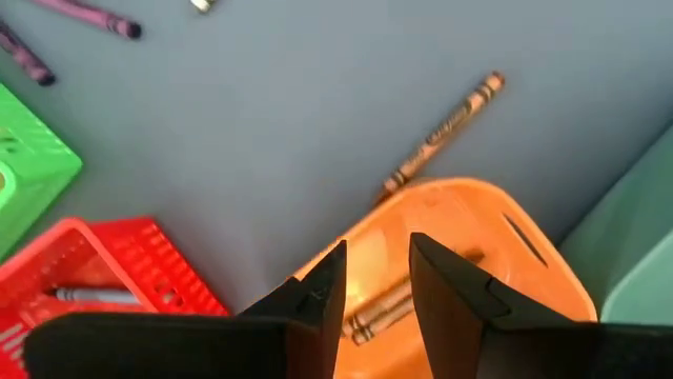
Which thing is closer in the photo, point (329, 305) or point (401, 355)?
point (329, 305)

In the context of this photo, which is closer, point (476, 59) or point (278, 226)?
point (476, 59)

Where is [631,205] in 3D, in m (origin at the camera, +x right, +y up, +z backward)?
(0.135, -0.006, -0.155)

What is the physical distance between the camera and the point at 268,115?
186 mm

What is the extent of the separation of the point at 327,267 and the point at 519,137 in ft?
0.482

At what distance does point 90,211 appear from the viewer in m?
0.208

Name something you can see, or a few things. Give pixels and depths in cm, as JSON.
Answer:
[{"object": "orange tray", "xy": [462, 211], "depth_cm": 17.9}, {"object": "brown crayon", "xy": [447, 125], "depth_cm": 17.5}]

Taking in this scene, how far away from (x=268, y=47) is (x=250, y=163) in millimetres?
63

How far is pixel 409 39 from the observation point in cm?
17.2

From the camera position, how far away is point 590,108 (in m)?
0.172

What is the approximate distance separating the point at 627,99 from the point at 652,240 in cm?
7.8

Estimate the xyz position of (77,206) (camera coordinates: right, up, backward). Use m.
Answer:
(-0.162, -0.009, -0.208)

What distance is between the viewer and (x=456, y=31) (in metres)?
0.169

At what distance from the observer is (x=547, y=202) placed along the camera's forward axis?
18.5cm

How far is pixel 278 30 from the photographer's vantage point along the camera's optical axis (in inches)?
6.93

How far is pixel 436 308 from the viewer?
82 mm

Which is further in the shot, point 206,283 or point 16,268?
point 206,283

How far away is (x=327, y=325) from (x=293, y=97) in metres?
0.143
